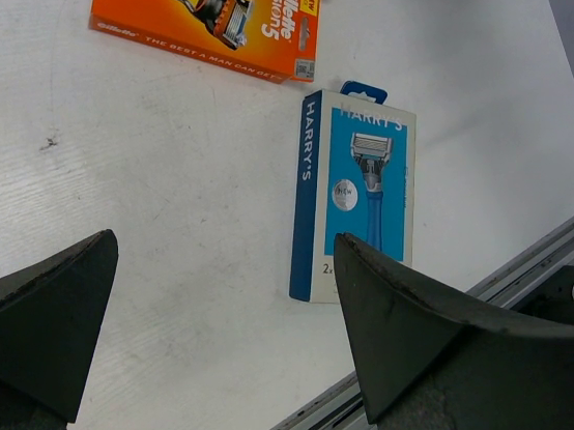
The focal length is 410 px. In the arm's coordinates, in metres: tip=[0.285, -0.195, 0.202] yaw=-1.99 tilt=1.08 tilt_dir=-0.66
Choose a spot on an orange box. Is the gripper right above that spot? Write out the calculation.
Orange box: pixel (199, 0)
Spot straight below the gripper: (138, 244)
Error right in the picture ≈ 0.034 m
Error up in the picture ≈ 0.198 m
Picture right, in the arm's axes = (cos(yaw), sin(yaw)) = (cos(-1.99), sin(-1.99)) = (-0.407, -0.913)
Picture up, in the arm's axes = (-sin(yaw), cos(yaw)) = (0.913, -0.407)
Move = error right × picture right + error up × picture up = 0.034 × (-0.407, -0.913) + 0.198 × (0.913, -0.407) = (0.167, -0.112) m
Target = tip + move = (0.285, -0.195) + (0.167, -0.112) = (0.452, -0.307) m
Distance to move = √(0.167² + (-0.112)²) = 0.201 m
Lined up (within 0.02 m)? 0.201 ≥ 0.02, so no
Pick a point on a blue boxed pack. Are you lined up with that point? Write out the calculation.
Blue boxed pack: pixel (356, 166)
Spot straight below the gripper: (138, 244)
Error right in the picture ≈ 0.185 m
Error up in the picture ≈ 0.073 m
Picture right, in the arm's axes = (cos(yaw), sin(yaw)) = (cos(-1.99), sin(-1.99)) = (-0.407, -0.913)
Picture up, in the arm's axes = (-sin(yaw), cos(yaw)) = (0.913, -0.407)
Move = error right × picture right + error up × picture up = 0.185 × (-0.407, -0.913) + 0.073 × (0.913, -0.407) = (-0.009, -0.199) m
Target = tip + move = (0.285, -0.195) + (-0.009, -0.199) = (0.276, -0.394) m
Distance to move = √((-0.009)² + (-0.199)²) = 0.199 m
Lined up (within 0.02 m)? 0.199 ≥ 0.02, so no
